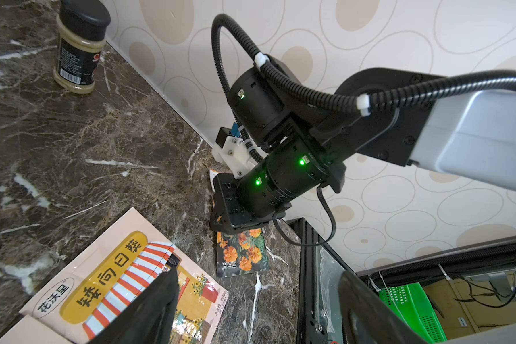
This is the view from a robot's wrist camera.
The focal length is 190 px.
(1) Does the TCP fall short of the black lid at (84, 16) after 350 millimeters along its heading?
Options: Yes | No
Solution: No
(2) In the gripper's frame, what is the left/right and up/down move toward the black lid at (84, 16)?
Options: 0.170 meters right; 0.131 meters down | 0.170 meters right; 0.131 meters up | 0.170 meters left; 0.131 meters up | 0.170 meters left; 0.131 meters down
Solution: 0.170 meters left; 0.131 meters up
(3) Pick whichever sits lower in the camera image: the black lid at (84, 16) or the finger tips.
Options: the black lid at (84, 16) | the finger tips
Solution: the finger tips
